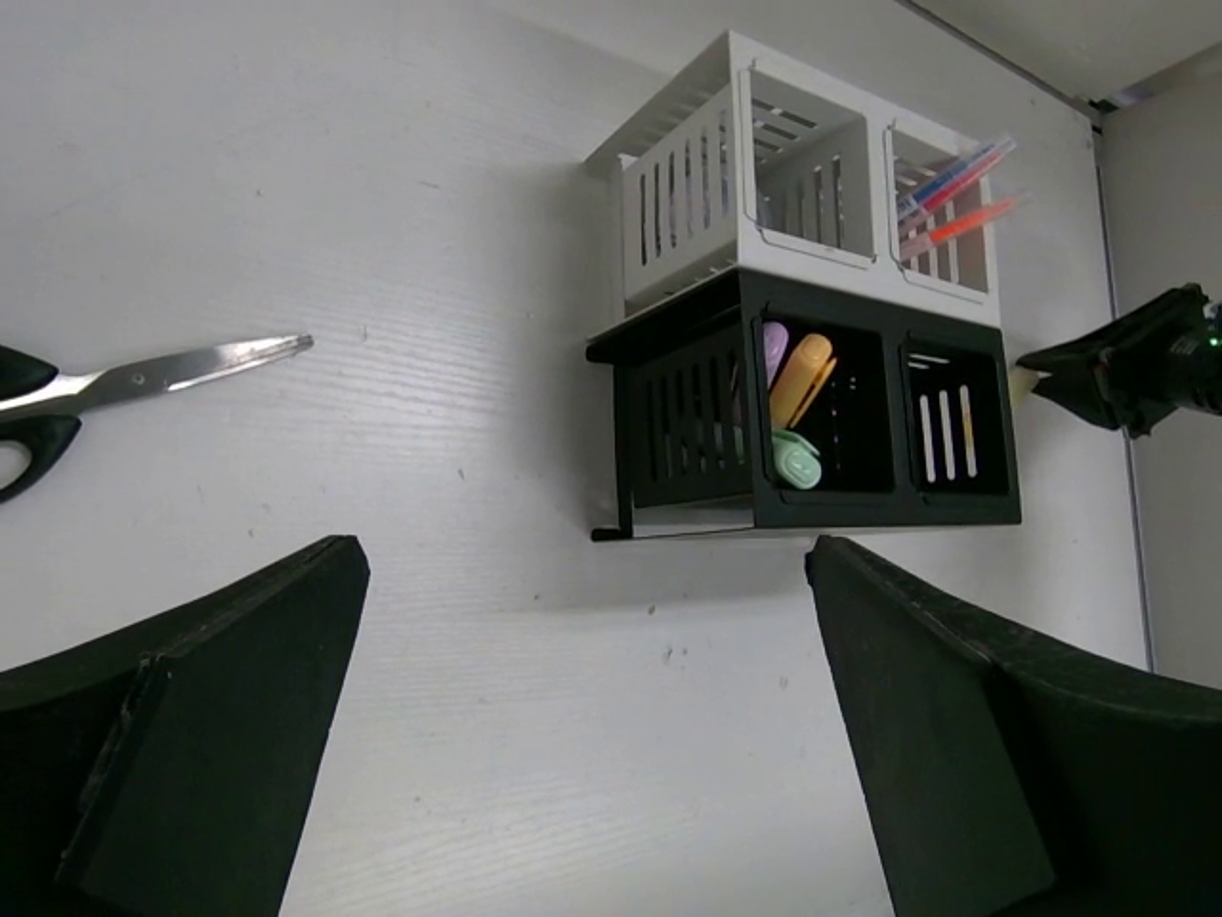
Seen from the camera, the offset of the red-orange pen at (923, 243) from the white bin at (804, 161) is 0.070 metres right, 0.038 metres down and 0.017 metres forward.
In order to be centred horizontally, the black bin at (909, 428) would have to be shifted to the left.
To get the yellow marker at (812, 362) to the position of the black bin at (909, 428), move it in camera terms 0.052 metres right, 0.028 metres down and 0.024 metres forward.
